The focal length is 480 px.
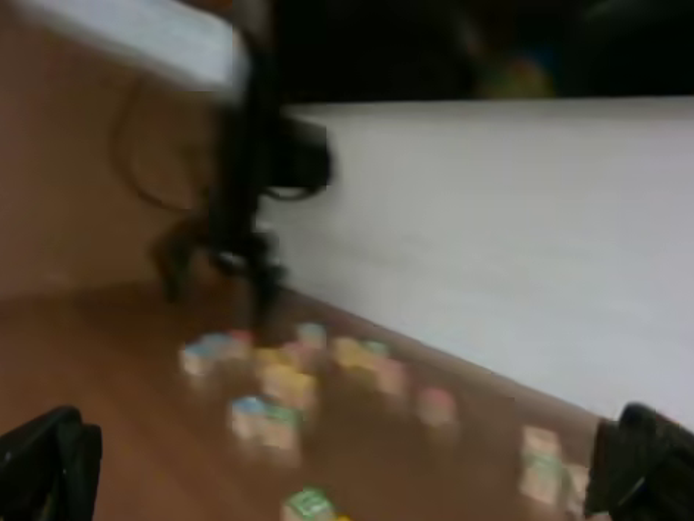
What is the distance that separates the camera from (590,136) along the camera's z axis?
0.598 metres

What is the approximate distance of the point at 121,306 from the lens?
826 mm

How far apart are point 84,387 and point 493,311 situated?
1.831 feet

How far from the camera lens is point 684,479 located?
0.241 ft

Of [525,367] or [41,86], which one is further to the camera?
[41,86]

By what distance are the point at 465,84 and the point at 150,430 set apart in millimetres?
640

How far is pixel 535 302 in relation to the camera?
0.665 meters

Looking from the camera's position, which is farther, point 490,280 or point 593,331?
point 490,280

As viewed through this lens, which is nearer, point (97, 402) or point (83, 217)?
point (97, 402)

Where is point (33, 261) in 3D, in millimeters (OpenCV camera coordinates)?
(-552, 1, 805)

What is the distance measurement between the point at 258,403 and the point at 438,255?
38.9 cm

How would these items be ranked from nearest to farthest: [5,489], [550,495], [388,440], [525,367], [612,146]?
[5,489] → [550,495] → [388,440] → [612,146] → [525,367]

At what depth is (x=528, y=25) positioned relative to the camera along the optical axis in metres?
0.661

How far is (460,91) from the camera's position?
0.743 meters

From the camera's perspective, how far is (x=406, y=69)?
0.805 metres

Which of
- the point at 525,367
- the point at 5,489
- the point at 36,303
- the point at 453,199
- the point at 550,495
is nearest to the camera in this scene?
the point at 5,489

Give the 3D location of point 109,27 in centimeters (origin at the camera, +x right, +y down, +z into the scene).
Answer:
(-19.4, -19.1, 37.8)

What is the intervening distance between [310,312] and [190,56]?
0.574 meters

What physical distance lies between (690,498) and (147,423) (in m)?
0.525

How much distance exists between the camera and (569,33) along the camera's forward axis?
0.627m

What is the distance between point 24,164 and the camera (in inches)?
29.92

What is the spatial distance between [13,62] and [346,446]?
75.6 centimetres

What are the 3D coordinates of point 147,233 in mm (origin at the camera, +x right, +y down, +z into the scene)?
(-395, -54, 926)
